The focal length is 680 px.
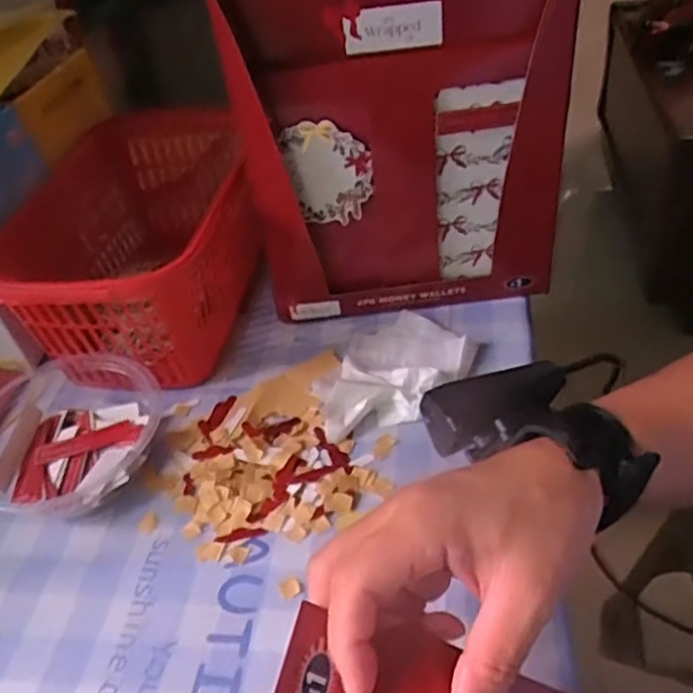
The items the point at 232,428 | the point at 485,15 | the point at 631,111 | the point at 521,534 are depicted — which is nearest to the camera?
the point at 521,534

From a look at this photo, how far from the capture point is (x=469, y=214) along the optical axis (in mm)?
449

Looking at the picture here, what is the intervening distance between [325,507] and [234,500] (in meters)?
0.05

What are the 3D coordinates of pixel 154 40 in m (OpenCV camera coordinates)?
(-0.402, -0.641, 1.395)

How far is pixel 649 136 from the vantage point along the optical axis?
1.63m

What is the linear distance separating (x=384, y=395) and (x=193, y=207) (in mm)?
270

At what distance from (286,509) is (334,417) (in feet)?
0.21

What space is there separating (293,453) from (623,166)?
5.290 ft

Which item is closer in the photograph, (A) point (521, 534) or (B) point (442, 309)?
(A) point (521, 534)

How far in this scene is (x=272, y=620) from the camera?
0.35 m

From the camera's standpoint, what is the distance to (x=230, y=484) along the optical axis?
0.41 metres

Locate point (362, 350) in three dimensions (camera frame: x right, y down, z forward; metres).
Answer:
(0.011, 0.002, 0.479)

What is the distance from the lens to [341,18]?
1.199 feet

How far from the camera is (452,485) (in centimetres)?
27.3

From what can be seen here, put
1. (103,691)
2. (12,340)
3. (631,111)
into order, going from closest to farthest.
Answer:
(103,691)
(12,340)
(631,111)

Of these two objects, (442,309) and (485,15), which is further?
(442,309)

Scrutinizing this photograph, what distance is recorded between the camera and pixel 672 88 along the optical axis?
1496mm

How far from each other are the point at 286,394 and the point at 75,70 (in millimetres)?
308

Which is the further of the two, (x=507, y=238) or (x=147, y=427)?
(x=507, y=238)

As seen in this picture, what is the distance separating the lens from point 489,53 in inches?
15.44

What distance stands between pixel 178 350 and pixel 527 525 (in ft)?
0.86

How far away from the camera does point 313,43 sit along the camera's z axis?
37.1 centimetres

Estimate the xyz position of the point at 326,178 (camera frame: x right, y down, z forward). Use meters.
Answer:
(-0.013, -0.106, 0.423)
